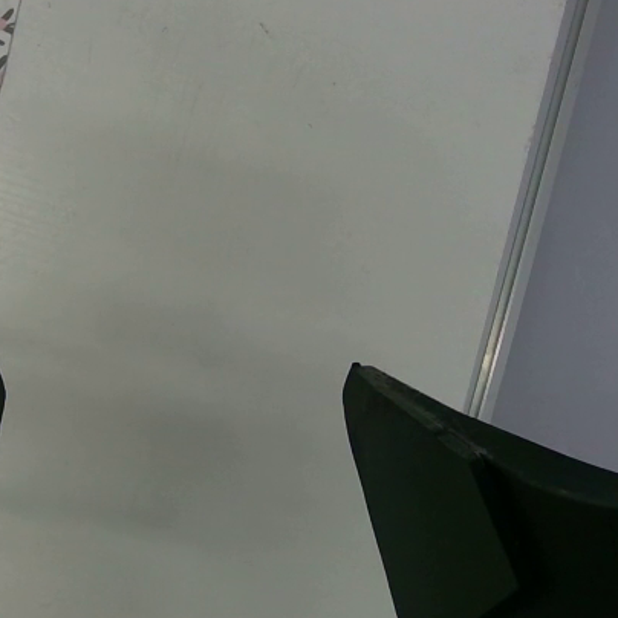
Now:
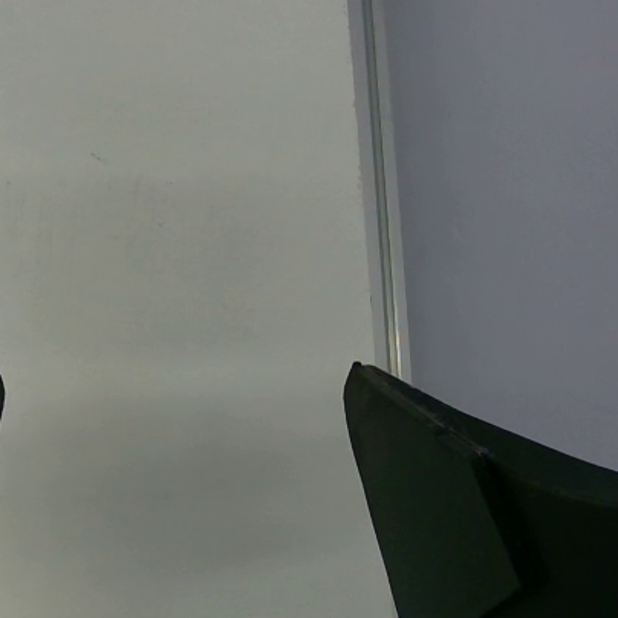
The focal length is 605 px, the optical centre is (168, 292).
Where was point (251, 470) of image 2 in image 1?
[325, 410]
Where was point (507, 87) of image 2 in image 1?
out of view
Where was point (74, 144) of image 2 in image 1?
[245, 7]
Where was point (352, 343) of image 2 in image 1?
[464, 312]
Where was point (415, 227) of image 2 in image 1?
[562, 211]
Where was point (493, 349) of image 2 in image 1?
[611, 362]
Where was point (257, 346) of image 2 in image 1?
[369, 286]
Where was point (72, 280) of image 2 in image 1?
[203, 158]
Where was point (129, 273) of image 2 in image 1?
[263, 168]
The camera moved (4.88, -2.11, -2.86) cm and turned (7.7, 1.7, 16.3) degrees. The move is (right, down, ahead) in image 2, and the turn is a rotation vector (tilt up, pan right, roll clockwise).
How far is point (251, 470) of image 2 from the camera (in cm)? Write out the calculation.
Same point in image 1: (325, 410)
Lens distortion: small
Corrected for the turn = (325, 410) rotated by (-7.7, -1.7, -16.3) degrees = (350, 446)
Disparity in x = 350 - 251 = 99 px
Pixels from centre = 350 - 168 = 182 px
Depth = (focal length · move right - pixels from centre · move ahead) / disparity = (605 · 4.88 - 182 · (-2.86)) / 99 = (2952.4 - (-520.52)) / 99 = 3472.92 / 99 = 35.1 cm
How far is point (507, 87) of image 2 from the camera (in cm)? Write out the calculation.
Same point in image 1: out of view, so can't triangulate
Estimated depth ≈ 37.1 cm
